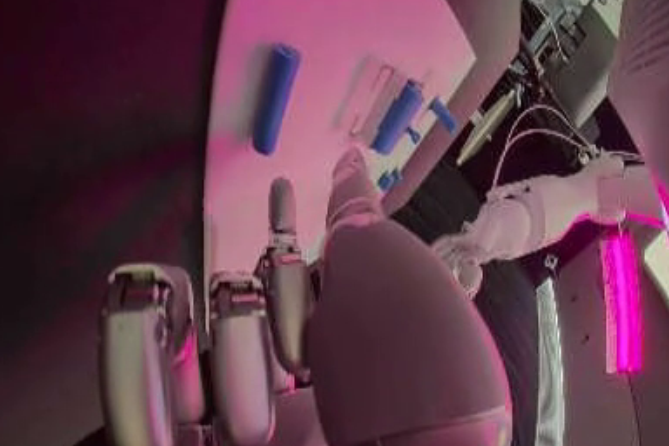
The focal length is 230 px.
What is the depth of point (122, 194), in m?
0.09
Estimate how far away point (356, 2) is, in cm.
10.5
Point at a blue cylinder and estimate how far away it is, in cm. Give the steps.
Position in the image: (284, 61)
Edges: (261, 151), (288, 45)
Span in the image = √((288 − 261)² + (151 − 45)²) = 109 px
True span ≈ 4.8 cm
Depth = focal length × true span / span in the image = 230 × 4.8 / 109 = 10.1 cm
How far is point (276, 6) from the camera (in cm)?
8.2
